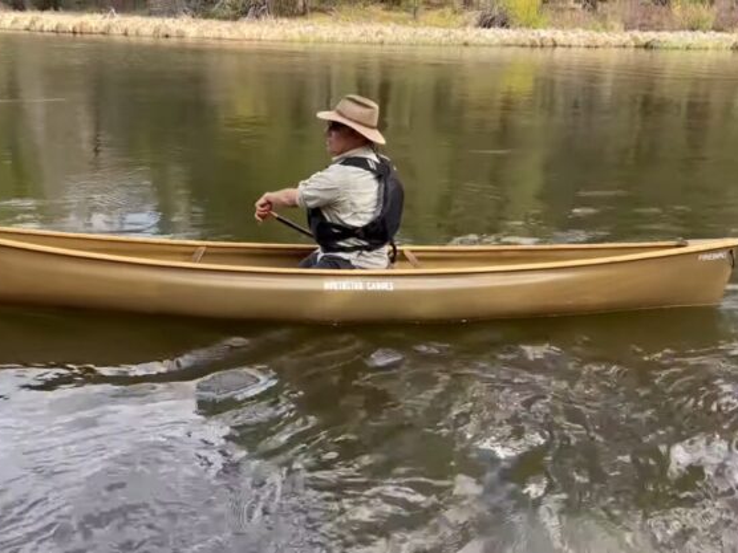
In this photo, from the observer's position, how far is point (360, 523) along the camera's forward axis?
12.4 ft

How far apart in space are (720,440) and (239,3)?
39385 mm

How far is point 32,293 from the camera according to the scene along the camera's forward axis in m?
5.46

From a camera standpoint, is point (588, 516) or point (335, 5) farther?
point (335, 5)

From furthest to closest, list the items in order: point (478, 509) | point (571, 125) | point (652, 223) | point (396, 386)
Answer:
1. point (571, 125)
2. point (652, 223)
3. point (396, 386)
4. point (478, 509)

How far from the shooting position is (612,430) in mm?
4649

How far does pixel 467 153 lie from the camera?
1234 cm

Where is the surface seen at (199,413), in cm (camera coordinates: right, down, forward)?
(-90, 73, 460)

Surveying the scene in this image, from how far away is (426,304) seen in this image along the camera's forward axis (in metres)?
5.63

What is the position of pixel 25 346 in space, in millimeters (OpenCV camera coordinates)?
(-2111, 433, 5262)

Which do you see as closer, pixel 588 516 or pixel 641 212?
pixel 588 516

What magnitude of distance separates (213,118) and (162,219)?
6391 millimetres

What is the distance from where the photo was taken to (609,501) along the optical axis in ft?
13.2

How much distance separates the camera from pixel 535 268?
5718 millimetres

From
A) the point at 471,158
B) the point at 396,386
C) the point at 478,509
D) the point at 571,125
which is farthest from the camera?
the point at 571,125

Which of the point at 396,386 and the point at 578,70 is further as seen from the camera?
the point at 578,70

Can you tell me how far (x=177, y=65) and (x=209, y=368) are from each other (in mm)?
19283

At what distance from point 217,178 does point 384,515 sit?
272 inches

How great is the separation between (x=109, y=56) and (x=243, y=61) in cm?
390

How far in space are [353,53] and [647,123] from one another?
14761 mm

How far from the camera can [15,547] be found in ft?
11.4

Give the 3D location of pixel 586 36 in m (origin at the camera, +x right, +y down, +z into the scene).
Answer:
(8.57, -9.51, 35.01)

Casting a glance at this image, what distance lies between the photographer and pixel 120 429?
4.40 metres
